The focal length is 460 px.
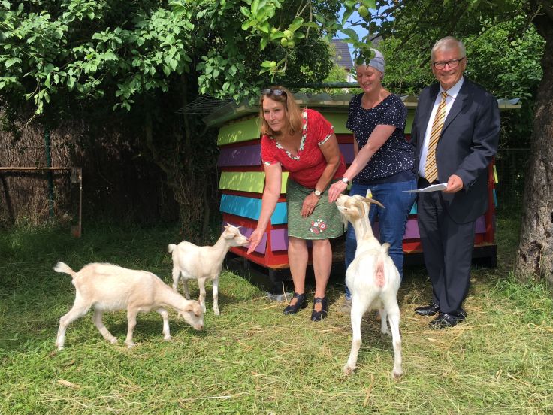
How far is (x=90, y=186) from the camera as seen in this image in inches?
350

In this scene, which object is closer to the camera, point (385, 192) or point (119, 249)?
point (385, 192)

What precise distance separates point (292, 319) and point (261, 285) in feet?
3.49

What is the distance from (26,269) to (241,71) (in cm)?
378

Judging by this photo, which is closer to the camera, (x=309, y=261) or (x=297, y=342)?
(x=297, y=342)

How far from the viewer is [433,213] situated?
4.01m

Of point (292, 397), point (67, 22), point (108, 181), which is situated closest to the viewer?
point (292, 397)

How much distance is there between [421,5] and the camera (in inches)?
231

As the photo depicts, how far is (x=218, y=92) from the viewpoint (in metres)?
4.78

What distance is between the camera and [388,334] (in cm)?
388

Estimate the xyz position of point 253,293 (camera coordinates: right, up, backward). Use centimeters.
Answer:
(-26, -96, -514)

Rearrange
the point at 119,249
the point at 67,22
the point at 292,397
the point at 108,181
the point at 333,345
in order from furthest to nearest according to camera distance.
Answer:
the point at 108,181, the point at 119,249, the point at 67,22, the point at 333,345, the point at 292,397

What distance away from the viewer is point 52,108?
22.8 ft

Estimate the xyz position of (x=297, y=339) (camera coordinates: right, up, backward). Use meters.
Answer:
(0.18, -1.10, -3.81)

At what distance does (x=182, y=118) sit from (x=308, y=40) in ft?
7.67

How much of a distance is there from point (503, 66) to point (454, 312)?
278 inches

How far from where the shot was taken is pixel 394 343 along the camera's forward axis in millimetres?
3085

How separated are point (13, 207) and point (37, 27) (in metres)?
5.68

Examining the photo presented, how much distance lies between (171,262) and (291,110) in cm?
349

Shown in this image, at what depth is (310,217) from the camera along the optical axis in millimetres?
4246

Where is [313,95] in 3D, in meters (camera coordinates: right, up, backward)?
(0.39, 1.16, -4.78)

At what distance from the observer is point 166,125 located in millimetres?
7333

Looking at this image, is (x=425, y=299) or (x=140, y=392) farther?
(x=425, y=299)
